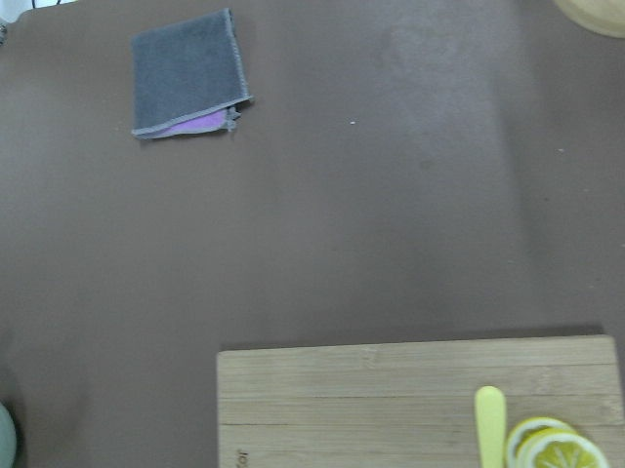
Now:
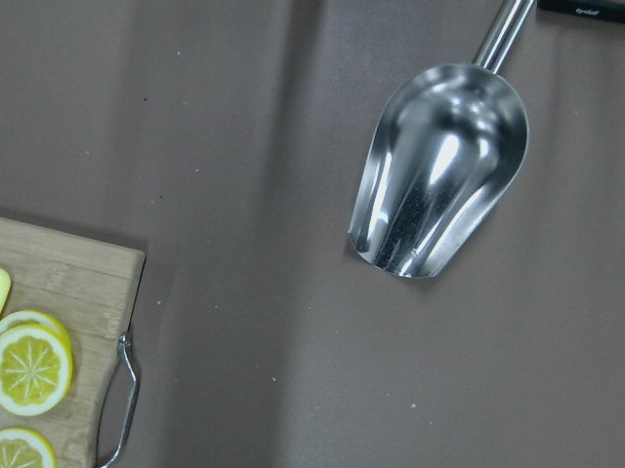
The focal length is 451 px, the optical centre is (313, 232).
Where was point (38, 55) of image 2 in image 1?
[433, 195]
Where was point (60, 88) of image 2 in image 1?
[464, 215]
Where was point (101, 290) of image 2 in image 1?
[590, 380]
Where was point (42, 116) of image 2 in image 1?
[458, 244]
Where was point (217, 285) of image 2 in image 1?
out of view
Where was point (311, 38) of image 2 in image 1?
out of view
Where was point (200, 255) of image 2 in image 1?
out of view
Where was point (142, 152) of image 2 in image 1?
[563, 245]
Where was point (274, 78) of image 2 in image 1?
out of view
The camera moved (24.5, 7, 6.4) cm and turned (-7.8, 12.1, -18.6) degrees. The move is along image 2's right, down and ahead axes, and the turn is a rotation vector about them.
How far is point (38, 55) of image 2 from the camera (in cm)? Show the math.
Same point in image 1: (433, 195)
Lens distortion: small
Without the rotation = (433, 195) rotated by (7.8, -12.1, 18.6) degrees = (353, 160)
Shift in x = 353 - 38 = 315 px
Pixels from centre = 353 - 313 = 40 px
Depth = (focal length · move right - pixels from centre · move ahead) / shift = (451 · 24.5 - 40 · 6.4) / 315 = (11049.5 - 256) / 315 = 10793.5 / 315 = 34.3 cm
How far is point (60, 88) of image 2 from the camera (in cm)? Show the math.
Same point in image 1: (464, 215)
Lens distortion: small
Without the rotation = (464, 215) rotated by (7.8, -12.1, 18.6) degrees = (373, 188)
Shift in x = 373 - 60 = 313 px
Pixels from centre = 373 - 313 = 60 px
Depth = (focal length · move right - pixels from centre · move ahead) / shift = (451 · 24.5 - 60 · 6.4) / 313 = (11049.5 - 384) / 313 = 10665.5 / 313 = 34.1 cm
